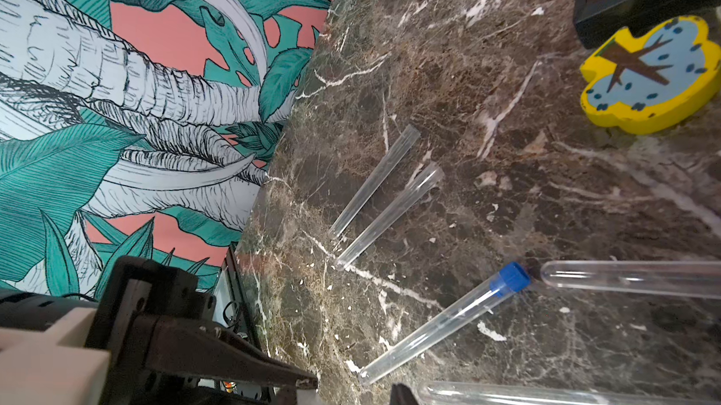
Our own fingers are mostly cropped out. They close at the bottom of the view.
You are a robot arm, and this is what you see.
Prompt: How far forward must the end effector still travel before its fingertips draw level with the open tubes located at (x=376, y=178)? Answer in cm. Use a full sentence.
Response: The gripper's remaining advance to be level with the open tubes located at (x=376, y=178) is 24.6 cm.

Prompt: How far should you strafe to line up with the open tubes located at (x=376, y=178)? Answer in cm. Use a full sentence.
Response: I need to move sideways to line up with the open tubes located at (x=376, y=178), and the move is 3.9 cm to the right.

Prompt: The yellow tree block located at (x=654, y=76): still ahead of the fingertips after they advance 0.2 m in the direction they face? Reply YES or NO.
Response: NO

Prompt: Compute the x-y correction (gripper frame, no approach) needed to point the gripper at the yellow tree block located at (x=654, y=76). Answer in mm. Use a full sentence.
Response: Move the gripper 155 mm to the right and 89 mm up.

